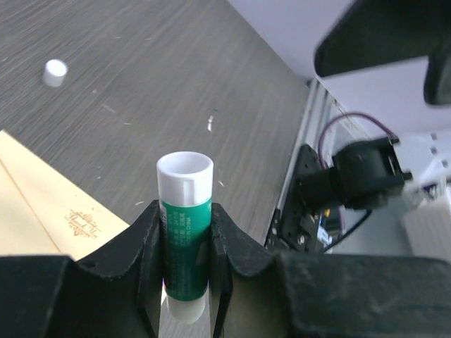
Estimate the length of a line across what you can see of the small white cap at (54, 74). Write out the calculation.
Actual size: about 2.9 cm
Endpoints: (50, 86), (59, 60)
Size in the image = sqrt((59 - 50)^2 + (86 - 60)^2) = 28 px
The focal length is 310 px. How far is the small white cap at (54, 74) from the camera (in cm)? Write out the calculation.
Distance from the camera = focal length * actual size / size in the image = 310 * 2.9 / 28 = 32.1 cm
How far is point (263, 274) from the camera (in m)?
0.04
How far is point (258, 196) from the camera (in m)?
0.44
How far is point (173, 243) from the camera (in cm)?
11.2
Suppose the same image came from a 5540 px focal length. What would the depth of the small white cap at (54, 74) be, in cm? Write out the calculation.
Distance from the camera = focal length * actual size / size in the image = 5540 * 2.9 / 28 = 573.8 cm
